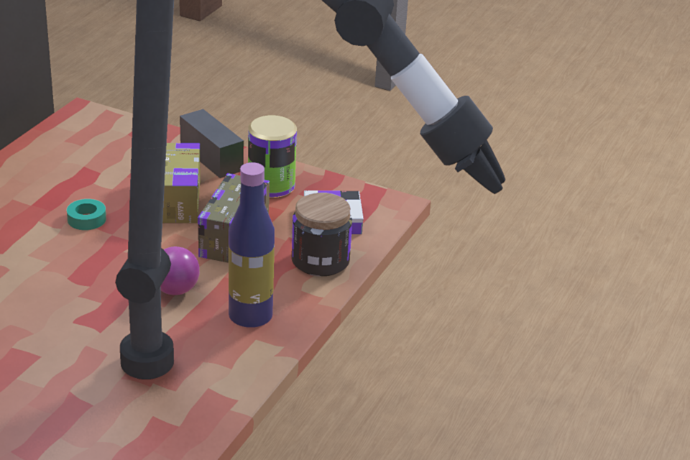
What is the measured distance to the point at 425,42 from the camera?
3.995m

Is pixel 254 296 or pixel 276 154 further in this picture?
pixel 276 154

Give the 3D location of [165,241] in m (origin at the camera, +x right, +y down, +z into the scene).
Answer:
(-0.263, 0.016, 1.965)

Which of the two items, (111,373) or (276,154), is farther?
(276,154)

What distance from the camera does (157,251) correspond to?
1.617 meters

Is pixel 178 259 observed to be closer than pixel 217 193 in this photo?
Yes

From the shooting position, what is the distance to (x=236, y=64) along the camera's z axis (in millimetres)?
3818

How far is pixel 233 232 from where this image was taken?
1.734m

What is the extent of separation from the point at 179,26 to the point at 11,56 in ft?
5.972

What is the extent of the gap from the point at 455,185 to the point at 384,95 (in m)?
0.483

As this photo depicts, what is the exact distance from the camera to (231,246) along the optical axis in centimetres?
174.8

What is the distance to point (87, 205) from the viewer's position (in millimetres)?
2007

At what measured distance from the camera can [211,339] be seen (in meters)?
1.778

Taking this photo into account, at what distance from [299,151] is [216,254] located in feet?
5.003

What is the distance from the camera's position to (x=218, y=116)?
11.685ft

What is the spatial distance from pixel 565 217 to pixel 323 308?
1.497 m

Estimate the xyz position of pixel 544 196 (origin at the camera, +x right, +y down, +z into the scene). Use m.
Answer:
(0.491, -0.082, 3.302)
